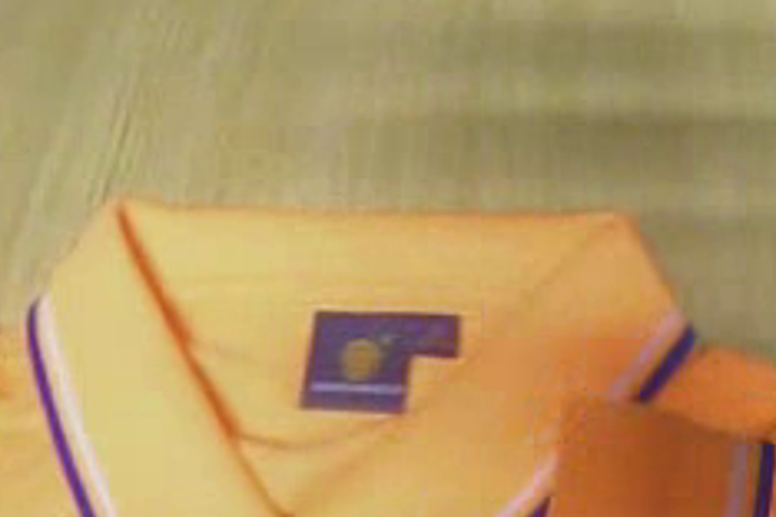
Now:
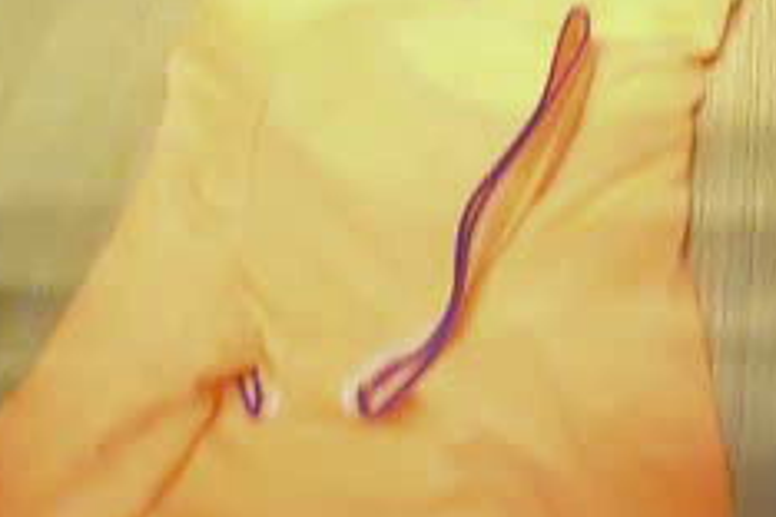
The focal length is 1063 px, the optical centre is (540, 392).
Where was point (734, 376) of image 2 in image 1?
out of view
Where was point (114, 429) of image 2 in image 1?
out of view
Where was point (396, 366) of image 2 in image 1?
out of view
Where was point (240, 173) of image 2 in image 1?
out of view
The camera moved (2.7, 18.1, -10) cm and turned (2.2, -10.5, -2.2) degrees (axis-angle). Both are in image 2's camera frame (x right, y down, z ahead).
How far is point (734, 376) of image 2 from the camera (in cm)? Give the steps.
Match in image 1: out of view, so can't triangulate
Depth by eye ≈ 29.0 cm
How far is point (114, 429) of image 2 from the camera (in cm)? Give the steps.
Match in image 1: out of view, so can't triangulate
Depth by eye ≈ 28.9 cm
